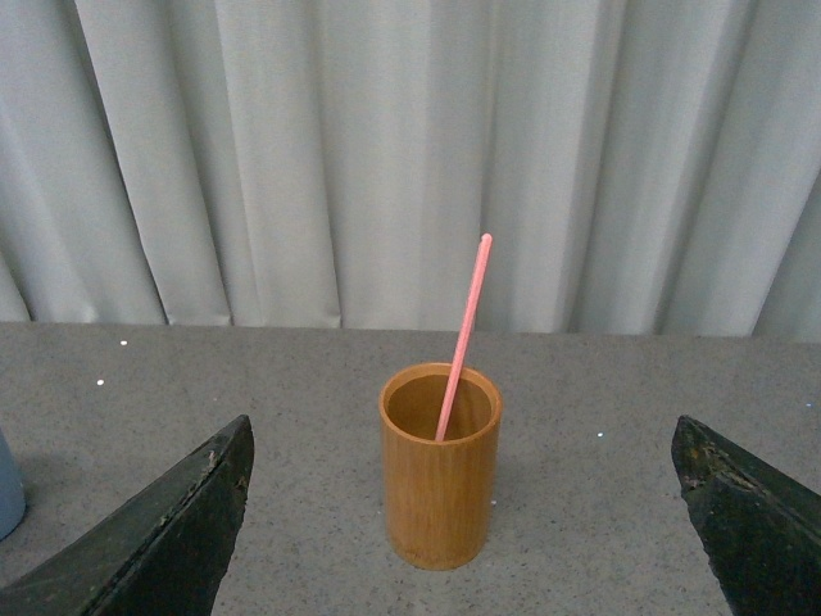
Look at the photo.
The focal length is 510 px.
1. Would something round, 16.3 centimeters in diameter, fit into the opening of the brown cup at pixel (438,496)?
no
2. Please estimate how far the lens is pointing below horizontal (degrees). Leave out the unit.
30
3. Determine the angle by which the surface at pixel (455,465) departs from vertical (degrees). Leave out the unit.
2
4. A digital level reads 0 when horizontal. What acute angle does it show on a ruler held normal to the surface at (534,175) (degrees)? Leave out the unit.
0
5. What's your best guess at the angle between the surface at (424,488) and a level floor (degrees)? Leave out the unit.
89
